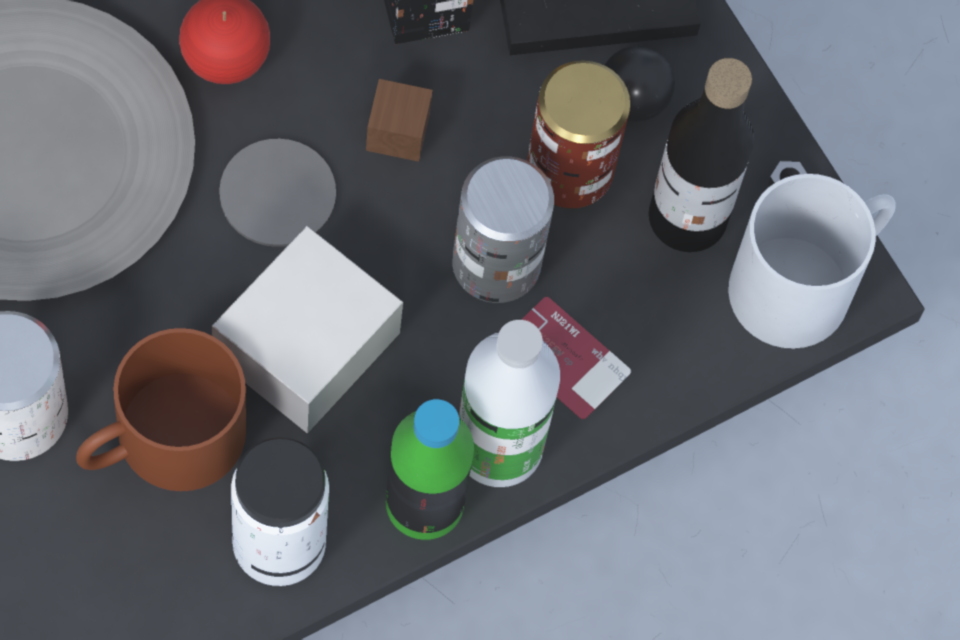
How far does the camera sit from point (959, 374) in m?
3.049

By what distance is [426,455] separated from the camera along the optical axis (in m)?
2.168

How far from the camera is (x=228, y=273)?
236.4 cm

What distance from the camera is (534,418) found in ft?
7.200

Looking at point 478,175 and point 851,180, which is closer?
point 478,175

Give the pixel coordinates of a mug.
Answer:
[804, 251]

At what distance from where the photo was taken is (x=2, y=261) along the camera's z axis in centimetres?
234.5

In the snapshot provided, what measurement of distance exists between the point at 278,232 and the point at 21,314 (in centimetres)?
23.3

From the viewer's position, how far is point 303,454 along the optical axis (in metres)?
2.166

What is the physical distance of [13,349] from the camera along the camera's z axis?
2.213 metres

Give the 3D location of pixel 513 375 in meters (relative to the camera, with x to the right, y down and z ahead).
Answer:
(0.023, 0.037, 2.156)

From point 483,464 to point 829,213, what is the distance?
0.317 meters

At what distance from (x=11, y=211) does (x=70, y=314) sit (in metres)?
0.092

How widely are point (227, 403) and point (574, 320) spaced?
10.37 inches

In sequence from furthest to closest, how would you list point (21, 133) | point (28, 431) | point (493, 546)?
point (493, 546), point (21, 133), point (28, 431)

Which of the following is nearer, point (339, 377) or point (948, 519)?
point (339, 377)

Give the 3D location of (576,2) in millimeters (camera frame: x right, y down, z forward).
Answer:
(74, -242, 2444)

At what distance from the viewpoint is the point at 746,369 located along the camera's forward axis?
2.361m
